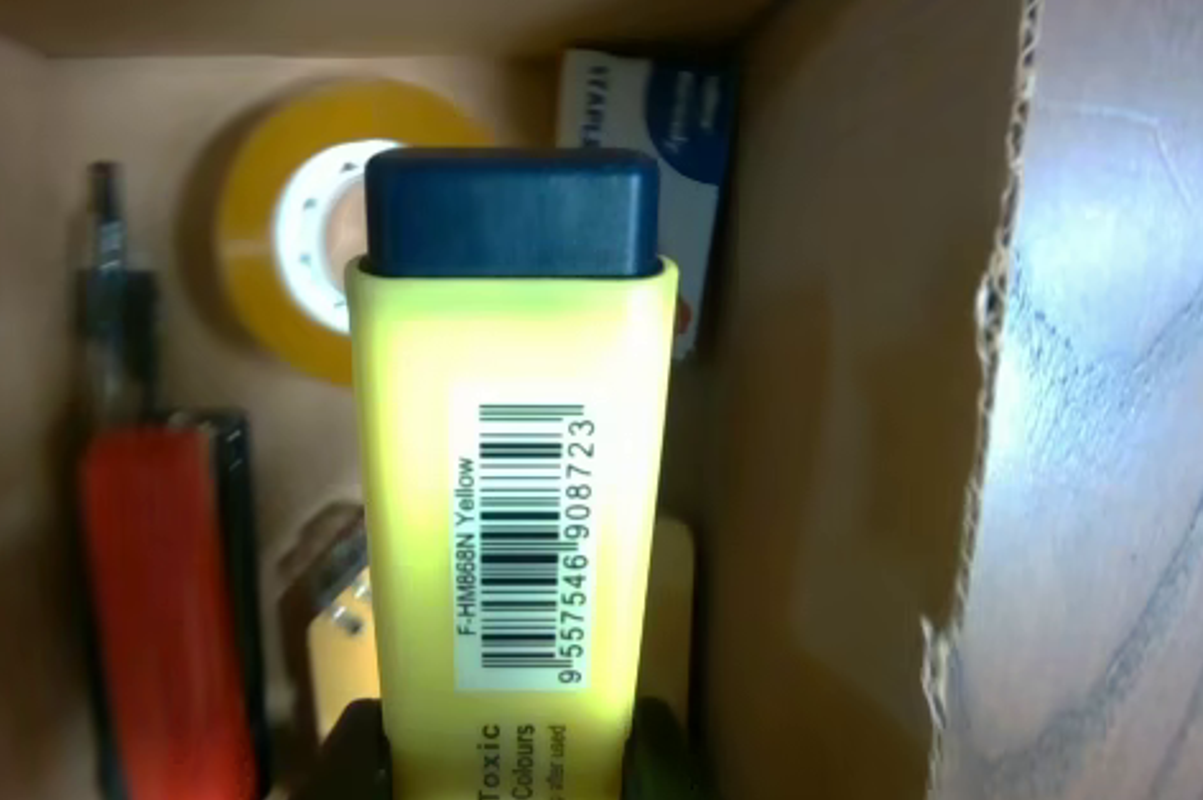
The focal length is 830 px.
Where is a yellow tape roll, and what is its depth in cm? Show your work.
Pixel: (350, 121)
Edges: (255, 334), (399, 82)
Apparent span = sqrt((399 - 255)^2 + (334 - 82)^2) = 290 px
Actual span ≈ 5.2 cm
Depth = focal length * actual span / apparent span = 830 * 5.2 / 290 = 14.9 cm
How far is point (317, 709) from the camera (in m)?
0.18
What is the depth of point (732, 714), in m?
0.15
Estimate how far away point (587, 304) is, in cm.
6.4
